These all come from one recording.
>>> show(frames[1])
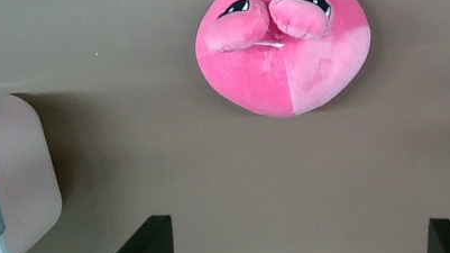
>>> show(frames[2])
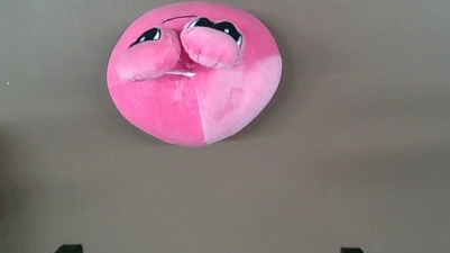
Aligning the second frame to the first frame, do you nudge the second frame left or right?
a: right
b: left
a
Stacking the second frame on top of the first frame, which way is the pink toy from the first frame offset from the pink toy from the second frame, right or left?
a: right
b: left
a
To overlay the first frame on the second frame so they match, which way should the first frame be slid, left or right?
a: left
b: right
a
